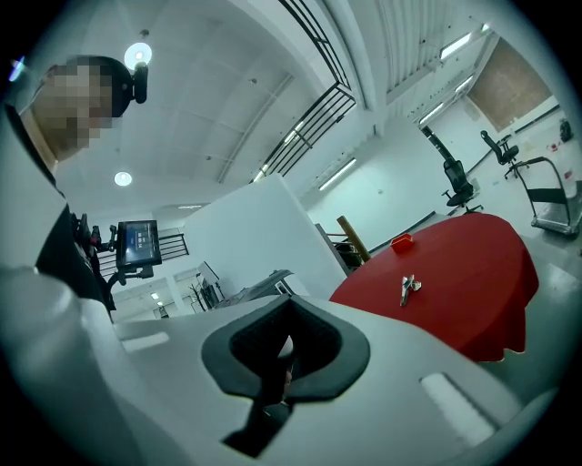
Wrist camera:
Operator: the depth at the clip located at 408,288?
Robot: approx. 0.43 m
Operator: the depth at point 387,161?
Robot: approx. 2.95 m
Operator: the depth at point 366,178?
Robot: approx. 3.35 m
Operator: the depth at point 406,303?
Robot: approx. 0.38 m
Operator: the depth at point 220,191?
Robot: approx. 6.33 m
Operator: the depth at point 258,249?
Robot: approx. 1.87 m
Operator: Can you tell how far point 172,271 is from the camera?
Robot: approx. 3.36 m
